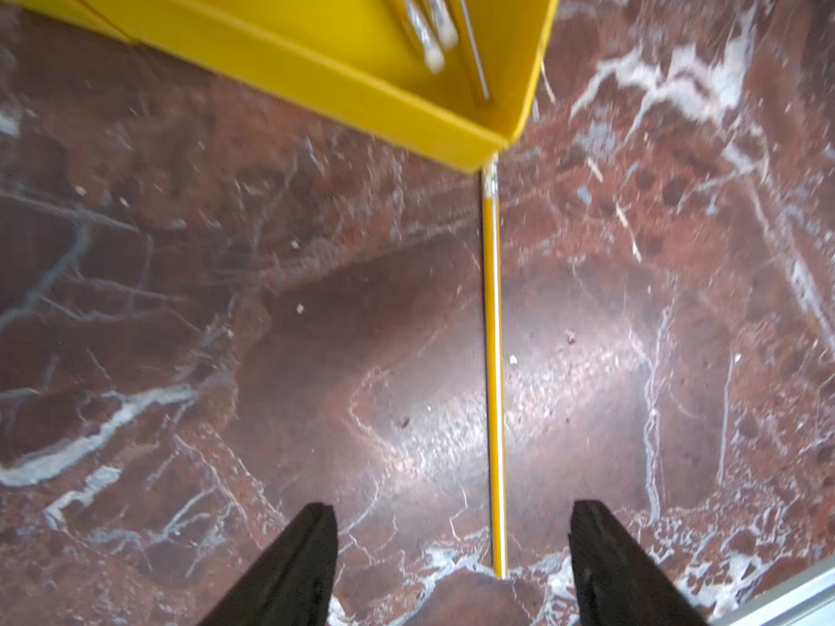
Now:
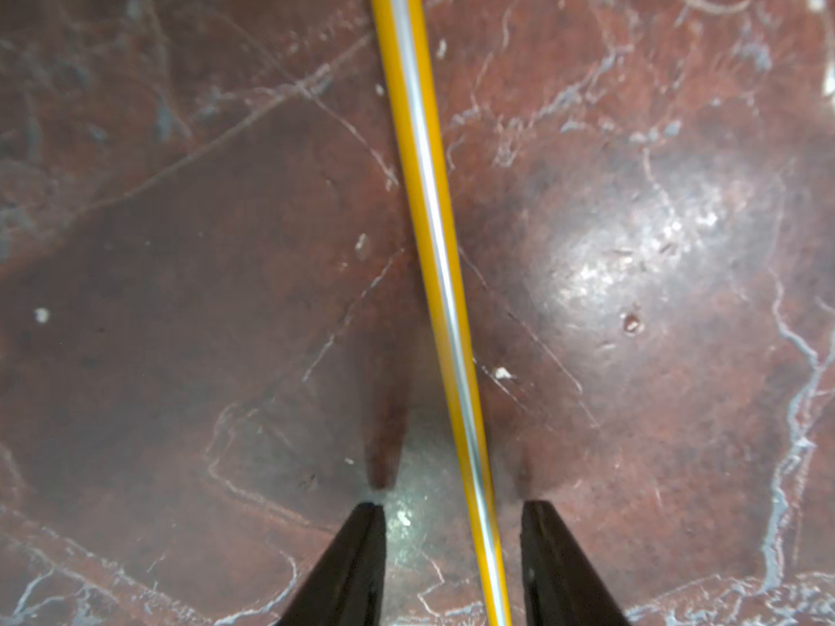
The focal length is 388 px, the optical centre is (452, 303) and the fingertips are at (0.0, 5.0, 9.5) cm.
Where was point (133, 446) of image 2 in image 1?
[312, 390]
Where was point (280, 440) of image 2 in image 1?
[395, 392]
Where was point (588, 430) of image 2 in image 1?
[553, 397]
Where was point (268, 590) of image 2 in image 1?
[354, 510]
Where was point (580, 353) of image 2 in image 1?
[549, 352]
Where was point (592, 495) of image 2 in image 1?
[555, 441]
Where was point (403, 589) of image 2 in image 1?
[441, 514]
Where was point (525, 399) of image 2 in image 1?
[523, 376]
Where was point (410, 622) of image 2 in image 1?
[440, 547]
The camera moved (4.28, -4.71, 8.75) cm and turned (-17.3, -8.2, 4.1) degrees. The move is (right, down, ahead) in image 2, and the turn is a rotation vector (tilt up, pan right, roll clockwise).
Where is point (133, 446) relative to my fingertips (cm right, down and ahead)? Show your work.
Match in image 1: (312, 390)
Lens distortion: small
With the camera's turn undone = (312, 390) rotated by (17.3, 8.2, -4.1) degrees = (377, 277)
Disparity in x = 377 - 133 = 244 px
Pixels from centre = 377 - 452 = -75 px
Depth = (focal length * move right - pixels from centre * move ahead) / disparity = (388 * 4.28 - (-75) * 8.75) / 244 = (1660.64 - (-656.25)) / 244 = 2316.89 / 244 = 9.5 cm
Right of the camera: about -7.9 cm
Down from the camera: about 3.3 cm
From the fingertips = (right, down, depth) - fingertips = (-7.9, 3.3, 9.5) - (0.0, 5.0, 9.5) = (-7.9, -1.7, 0.0) cm
Would closing now pinch that exact spot? no
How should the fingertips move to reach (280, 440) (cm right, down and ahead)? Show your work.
Match in image 1: (395, 392)
Lens distortion: small
With the camera's turn undone = (395, 392) rotated by (17.3, 8.2, -4.1) degrees = (454, 275)
Disparity in x = 454 - 280 = 174 px
Pixels from centre = 454 - 452 = 2 px
Depth = (focal length * move right - pixels from centre * move ahead) / disparity = (388 * 4.28 - 2 * 8.75) / 174 = (1660.64 - 17.5) / 174 = 1643.14 / 174 = 9.4 cm
Right of the camera: about -4.2 cm
Down from the camera: about 3.1 cm
From the fingertips = (right, down, depth) - fingertips = (-4.2, 3.1, 9.4) - (0.0, 5.0, 9.5) = (-4.2, -1.9, -0.1) cm
Would closing now pinch that exact spot? maybe
